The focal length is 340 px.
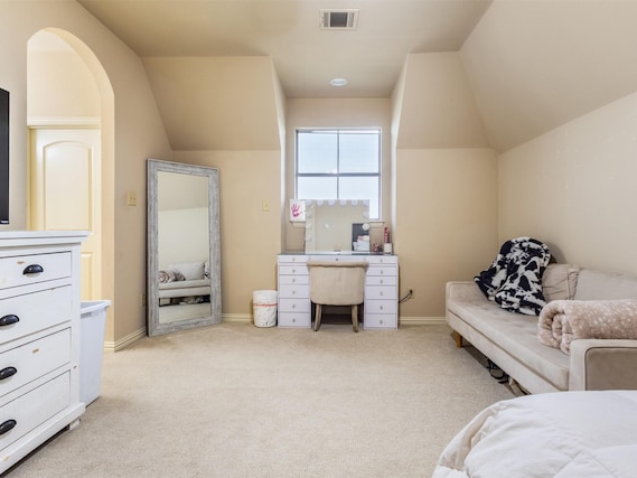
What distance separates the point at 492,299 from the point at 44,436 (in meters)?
3.04

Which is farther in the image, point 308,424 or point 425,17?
point 425,17

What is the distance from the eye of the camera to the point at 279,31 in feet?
9.53

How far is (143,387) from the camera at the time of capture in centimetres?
226

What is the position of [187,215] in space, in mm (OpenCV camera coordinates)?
(-1397, -251, 3706)

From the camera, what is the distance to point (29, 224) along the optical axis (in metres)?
3.24

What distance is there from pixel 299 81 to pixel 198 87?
1068 millimetres

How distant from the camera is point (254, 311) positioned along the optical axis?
3.75 m

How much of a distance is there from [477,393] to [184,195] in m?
3.23

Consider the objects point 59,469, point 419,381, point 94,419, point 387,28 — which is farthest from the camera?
point 387,28

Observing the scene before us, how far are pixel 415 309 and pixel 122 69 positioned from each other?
12.3ft

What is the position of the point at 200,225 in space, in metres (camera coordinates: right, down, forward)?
(-1.29, -0.15, 3.80)

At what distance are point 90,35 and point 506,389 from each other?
12.9 ft

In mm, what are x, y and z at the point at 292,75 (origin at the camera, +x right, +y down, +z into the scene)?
(-272, -1742, 3676)

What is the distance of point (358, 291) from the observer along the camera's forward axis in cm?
348

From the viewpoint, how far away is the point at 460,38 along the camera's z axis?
2.98 metres

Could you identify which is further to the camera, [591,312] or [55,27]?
[55,27]

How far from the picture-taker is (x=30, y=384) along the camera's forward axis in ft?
4.99

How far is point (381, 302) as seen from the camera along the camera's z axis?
12.0ft

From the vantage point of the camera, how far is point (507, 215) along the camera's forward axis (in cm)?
366

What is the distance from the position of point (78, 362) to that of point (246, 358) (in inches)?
47.9

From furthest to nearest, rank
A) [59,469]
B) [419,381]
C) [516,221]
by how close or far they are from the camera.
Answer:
[516,221] → [419,381] → [59,469]

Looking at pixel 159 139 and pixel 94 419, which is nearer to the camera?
pixel 94 419
